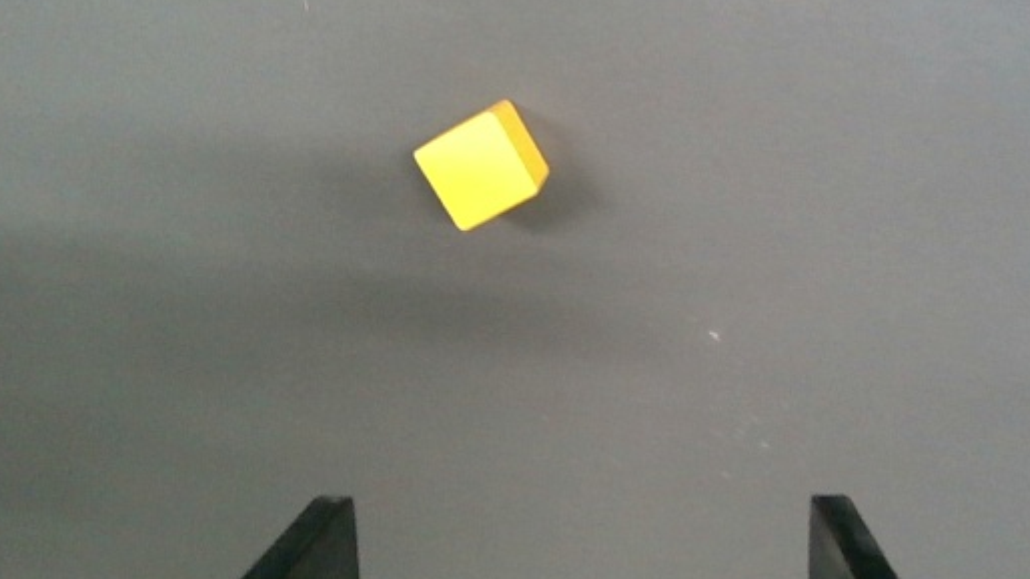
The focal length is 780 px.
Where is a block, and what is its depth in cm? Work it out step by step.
Pixel: (479, 165)
Endpoints: (436, 195), (533, 139)
Size in the image = sqrt((533 - 436)^2 + (195 - 139)^2) = 112 px
Actual size: about 6.4 cm
Depth = focal length * actual size / size in the image = 780 * 6.4 / 112 = 44.6 cm
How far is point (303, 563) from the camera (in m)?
0.127
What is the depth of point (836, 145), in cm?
45.1
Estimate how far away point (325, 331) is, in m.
0.500
